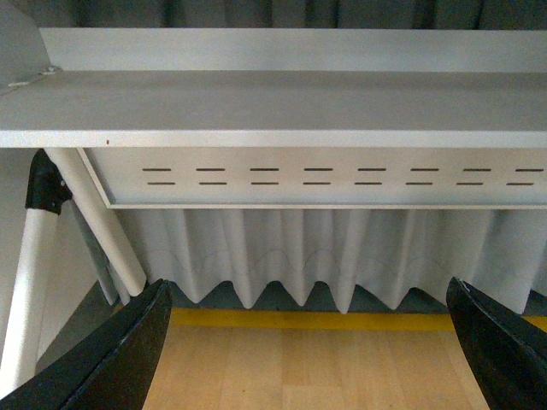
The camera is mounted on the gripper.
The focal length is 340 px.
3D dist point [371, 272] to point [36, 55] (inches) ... 28.3
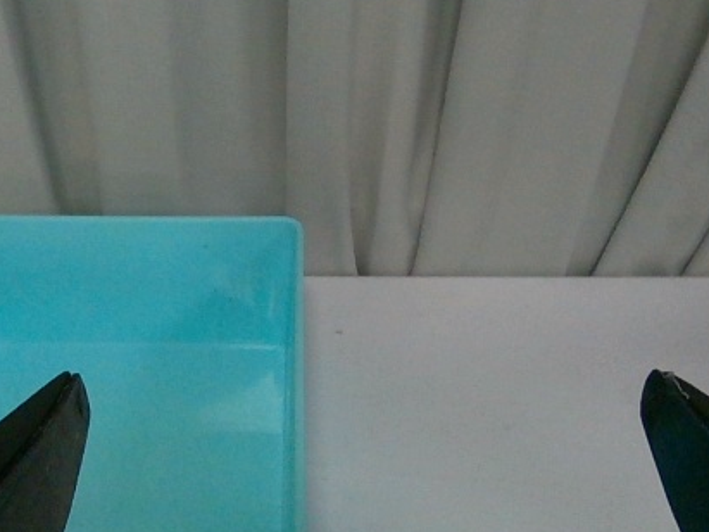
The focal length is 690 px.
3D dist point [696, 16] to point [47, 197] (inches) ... 18.8
